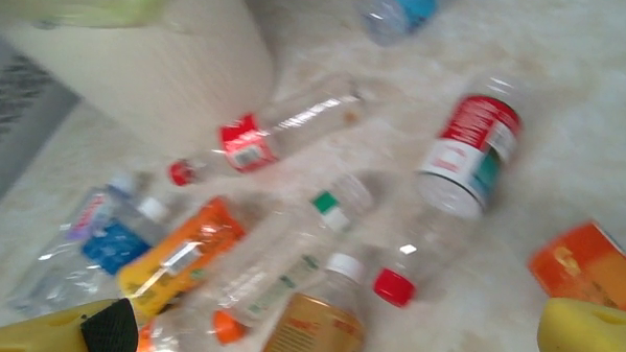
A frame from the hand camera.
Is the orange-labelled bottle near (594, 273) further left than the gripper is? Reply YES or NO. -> NO
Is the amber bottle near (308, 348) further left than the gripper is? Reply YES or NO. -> YES
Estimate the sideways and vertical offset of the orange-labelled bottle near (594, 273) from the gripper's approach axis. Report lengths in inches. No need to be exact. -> right: 6 inches and down: 4 inches
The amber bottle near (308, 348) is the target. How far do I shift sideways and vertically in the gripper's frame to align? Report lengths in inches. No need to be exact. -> left: 1 inch and down: 7 inches
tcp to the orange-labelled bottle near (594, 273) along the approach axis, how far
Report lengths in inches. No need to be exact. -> 5 inches
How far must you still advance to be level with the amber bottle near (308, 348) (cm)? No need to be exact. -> 13 centimeters
